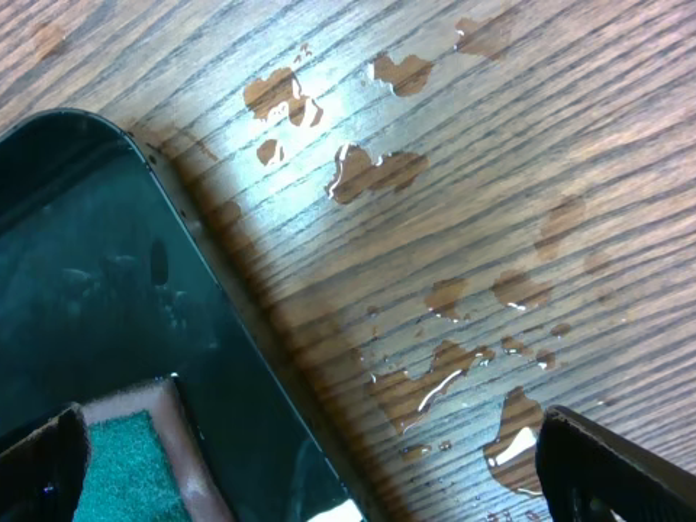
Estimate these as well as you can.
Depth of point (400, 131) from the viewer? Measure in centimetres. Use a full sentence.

The distance between the lens and point (400, 131) is 16.0 centimetres.

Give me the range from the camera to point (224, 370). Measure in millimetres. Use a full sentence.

From the viewpoint of this photo, point (224, 370) is 174 millimetres away.

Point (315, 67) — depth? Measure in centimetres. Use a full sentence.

Measured from the camera, point (315, 67) is 15.7 centimetres away.

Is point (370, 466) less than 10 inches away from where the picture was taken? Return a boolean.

True

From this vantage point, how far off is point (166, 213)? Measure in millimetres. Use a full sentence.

From the viewpoint of this photo, point (166, 213) is 165 millimetres away.

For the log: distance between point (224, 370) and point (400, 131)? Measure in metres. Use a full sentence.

Taking depth into account, point (224, 370) and point (400, 131) are 0.108 metres apart.

